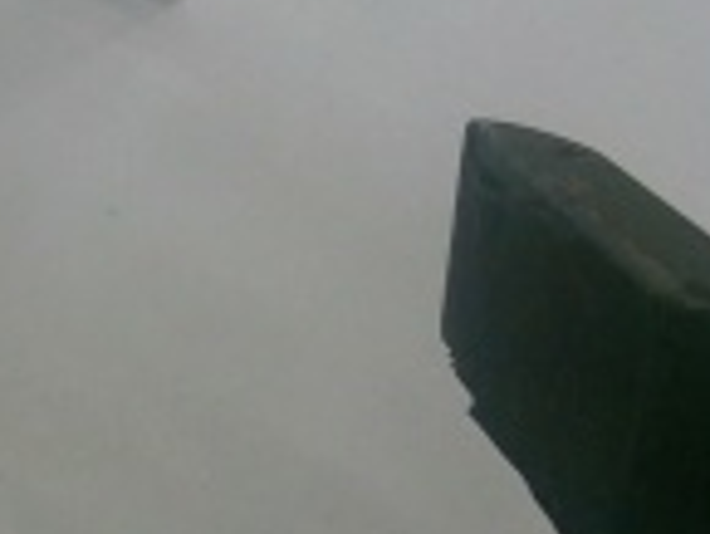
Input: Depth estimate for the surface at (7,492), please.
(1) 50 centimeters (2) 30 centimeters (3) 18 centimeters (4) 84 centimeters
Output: 3
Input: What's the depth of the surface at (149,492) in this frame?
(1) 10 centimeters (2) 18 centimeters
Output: 2
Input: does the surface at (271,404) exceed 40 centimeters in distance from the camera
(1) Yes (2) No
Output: 2
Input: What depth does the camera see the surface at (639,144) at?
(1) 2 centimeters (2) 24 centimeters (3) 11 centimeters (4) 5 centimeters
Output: 2
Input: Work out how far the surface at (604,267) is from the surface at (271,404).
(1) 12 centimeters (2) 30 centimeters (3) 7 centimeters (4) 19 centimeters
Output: 1
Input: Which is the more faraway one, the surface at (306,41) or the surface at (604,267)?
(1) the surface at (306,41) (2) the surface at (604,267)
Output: 1
